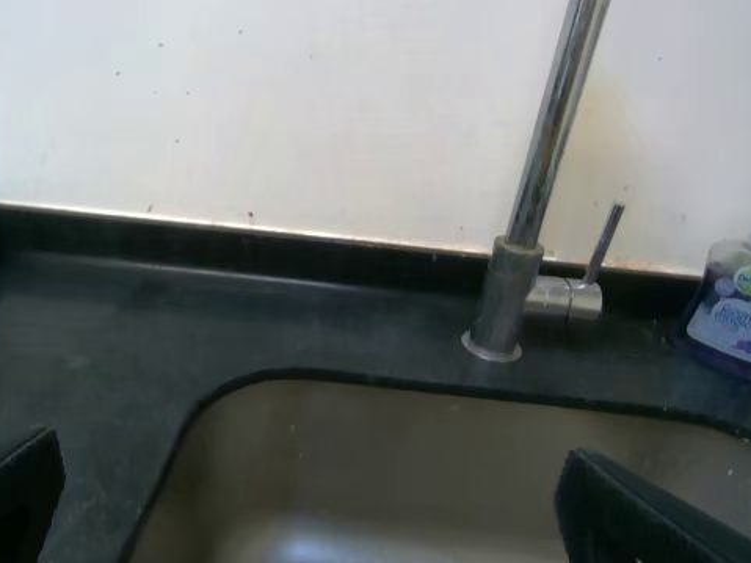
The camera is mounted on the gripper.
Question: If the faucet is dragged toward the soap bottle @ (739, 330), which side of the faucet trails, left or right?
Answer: Left.

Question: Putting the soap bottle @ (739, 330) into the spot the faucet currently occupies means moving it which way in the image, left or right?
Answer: Left.

